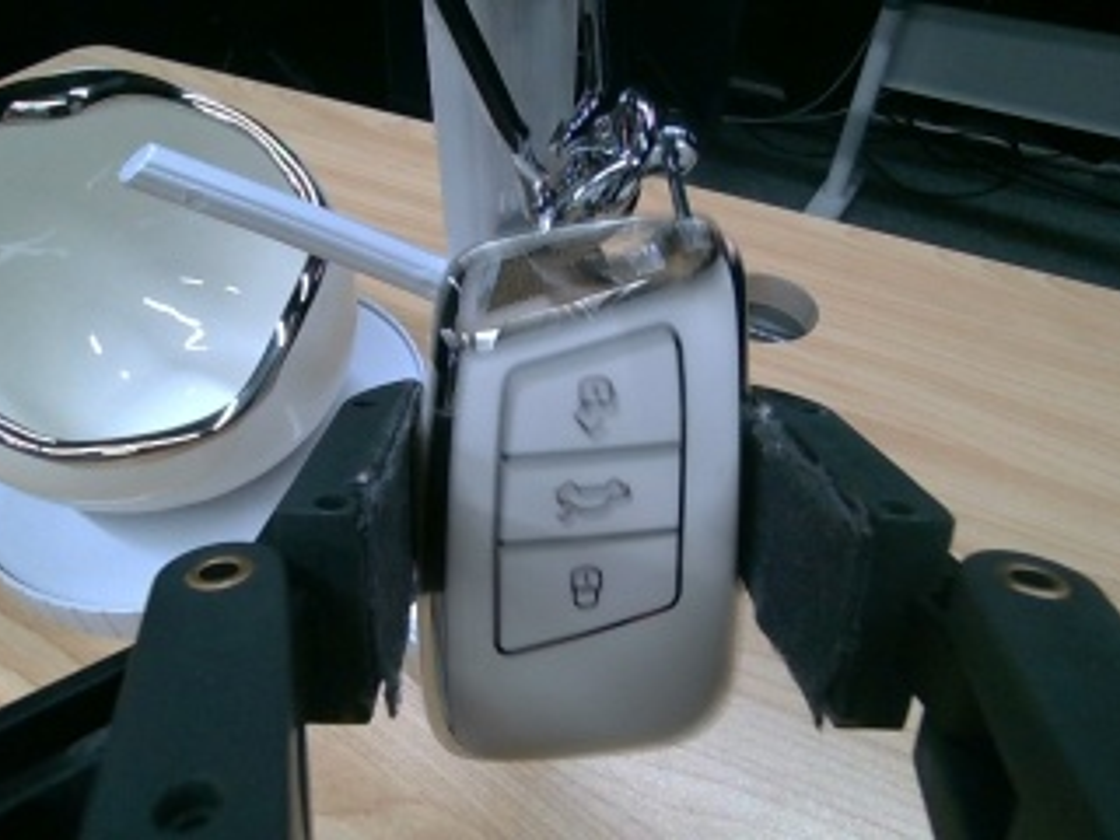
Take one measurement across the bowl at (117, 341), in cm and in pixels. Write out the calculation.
Actual size ≈ 12.5 cm
Edge pixels: (45, 494), (180, 89)
Size in pixels = √((180 - 45)² + (494 - 89)²) = 427 px
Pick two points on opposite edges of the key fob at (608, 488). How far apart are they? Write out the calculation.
Actual size ≈ 3.7 cm
Edge pixels: (425, 481), (736, 493)
Size in pixels = √((736 - 425)² + (493 - 481)²) = 311 px
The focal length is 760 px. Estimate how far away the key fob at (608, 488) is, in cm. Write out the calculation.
Distance from the camera = focal length × actual size / size in pixels = 760 × 3.7 / 311 = 9.0 cm
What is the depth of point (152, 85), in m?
0.223
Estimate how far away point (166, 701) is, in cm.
5.5
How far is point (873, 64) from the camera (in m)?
1.391
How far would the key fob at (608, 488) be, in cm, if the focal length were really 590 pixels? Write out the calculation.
Distance from the camera = focal length × actual size / size in pixels = 590 × 3.7 / 311 = 7.0 cm
